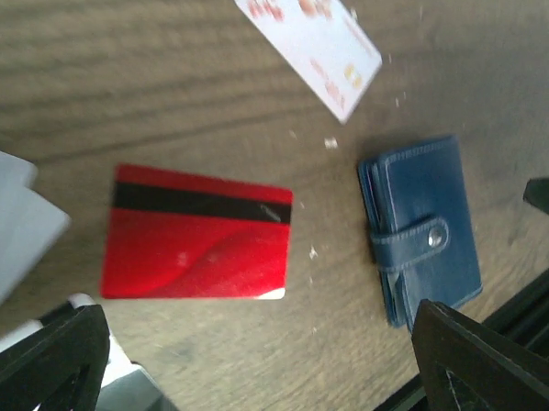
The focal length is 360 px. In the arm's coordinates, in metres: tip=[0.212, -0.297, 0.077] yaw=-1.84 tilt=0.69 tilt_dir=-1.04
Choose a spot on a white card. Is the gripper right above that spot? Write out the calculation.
White card: pixel (290, 5)
Going straight down, the gripper lands at: (181, 281)
Offset right in the picture ≈ 0.056 m
Offset up in the picture ≈ 0.136 m
Picture right, in the arm's axes = (cos(yaw), sin(yaw)) = (cos(-1.84), sin(-1.84)) = (-0.266, -0.964)
Picture up, in the arm's axes = (-sin(yaw), cos(yaw)) = (0.964, -0.266)
Move = offset right × picture right + offset up × picture up = 0.056 × (-0.266, -0.964) + 0.136 × (0.964, -0.266) = (0.116, -0.090) m
Goal = tip + move = (0.212, -0.297) + (0.116, -0.090) = (0.328, -0.387) m
Length of the move = √(0.116² + (-0.090)²) = 0.147 m
Lined up (within 0.02 m)? 0.147 ≥ 0.02, so no
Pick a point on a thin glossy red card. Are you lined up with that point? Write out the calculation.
Thin glossy red card: pixel (191, 236)
Going straight down, the gripper lands at: (181, 281)
Offset right in the picture ≈ 0.004 m
Offset up in the picture ≈ 0.020 m
Picture right, in the arm's axes = (cos(yaw), sin(yaw)) = (cos(-1.84), sin(-1.84)) = (-0.266, -0.964)
Picture up, in the arm's axes = (-sin(yaw), cos(yaw)) = (0.964, -0.266)
Move = offset right × picture right + offset up × picture up = 0.004 × (-0.266, -0.964) + 0.020 × (0.964, -0.266) = (0.018, -0.009) m
Goal = tip + move = (0.212, -0.297) + (0.018, -0.009) = (0.230, -0.306) m
Length of the move = √(0.018² + (-0.009)²) = 0.02012 m
Lined up (within 0.02 m)? 0.02012 ≥ 0.02, so no
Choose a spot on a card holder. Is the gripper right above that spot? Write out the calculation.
Card holder: pixel (413, 188)
Going straight down, the gripper lands at: (181, 281)
Offset right in the picture ≈ 0.124 m
Offset up in the picture ≈ 0.042 m
Picture right, in the arm's axes = (cos(yaw), sin(yaw)) = (cos(-1.84), sin(-1.84)) = (-0.266, -0.964)
Picture up, in the arm's axes = (-sin(yaw), cos(yaw)) = (0.964, -0.266)
Move = offset right × picture right + offset up × picture up = 0.124 × (-0.266, -0.964) + 0.042 × (0.964, -0.266) = (0.008, -0.131) m
Goal = tip + move = (0.212, -0.297) + (0.008, -0.131) = (0.220, -0.428) m
Length of the move = √(0.008² + (-0.131)²) = 0.131 m
Lined up (within 0.02 m)? 0.131 ≥ 0.02, so no
